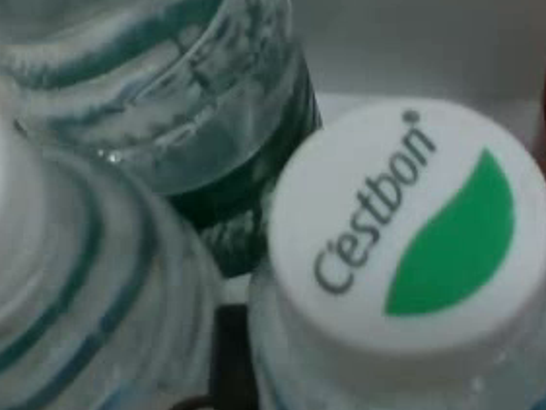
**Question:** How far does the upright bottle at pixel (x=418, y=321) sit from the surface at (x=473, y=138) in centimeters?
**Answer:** 2.5 centimetres

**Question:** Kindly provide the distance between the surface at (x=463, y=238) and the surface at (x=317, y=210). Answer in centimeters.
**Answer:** 1.8 centimetres

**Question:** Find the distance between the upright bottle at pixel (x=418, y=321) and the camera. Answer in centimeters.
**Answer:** 13.6 centimetres

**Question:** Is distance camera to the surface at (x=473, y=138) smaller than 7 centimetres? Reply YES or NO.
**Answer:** NO

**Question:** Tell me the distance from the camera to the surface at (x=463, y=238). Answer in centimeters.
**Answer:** 14.0 centimetres

